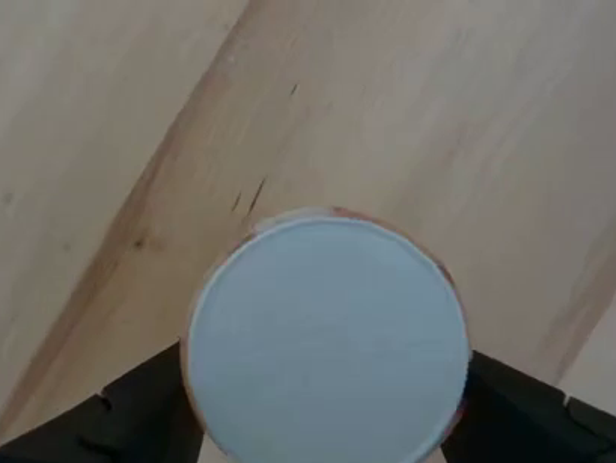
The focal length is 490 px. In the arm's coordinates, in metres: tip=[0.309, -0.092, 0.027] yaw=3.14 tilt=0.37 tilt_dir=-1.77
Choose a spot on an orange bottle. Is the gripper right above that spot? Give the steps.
Orange bottle: at (329, 350)
Going straight down, the gripper lands at: (324, 361)
Error right in the picture: about -0.005 m
Error up in the picture: about 0.007 m
Picture right, in the arm's axes = (cos(yaw), sin(yaw)) = (cos(3.14), sin(3.14)) = (-1.000, 0.002)
Picture up, in the arm's axes = (-sin(yaw), cos(yaw)) = (-0.002, -1.000)
Move = error right * picture right + error up * picture up = -0.005 * (-1.000, 0.002) + 0.007 * (-0.002, -1.000) = (0.005, -0.007) m
Goal = tip + move = (0.309, -0.092) + (0.005, -0.007) = (0.314, -0.099) m
Distance to move = sqrt(0.005^2 + (-0.007)^2) = 0.009 m
Lined up (within 0.02 m)? 0.009 < 0.02, so yes
